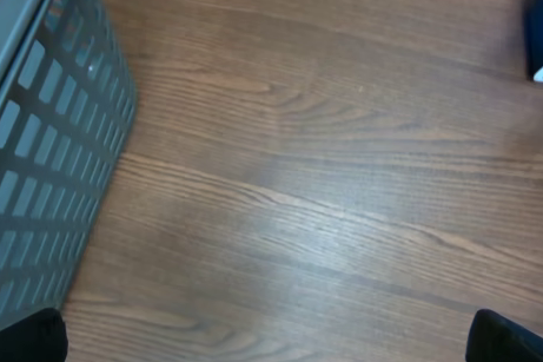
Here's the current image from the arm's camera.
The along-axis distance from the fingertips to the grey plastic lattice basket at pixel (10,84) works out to 0.123 meters.
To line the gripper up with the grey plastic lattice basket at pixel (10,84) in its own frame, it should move 0.125 meters left and 0.039 meters up.
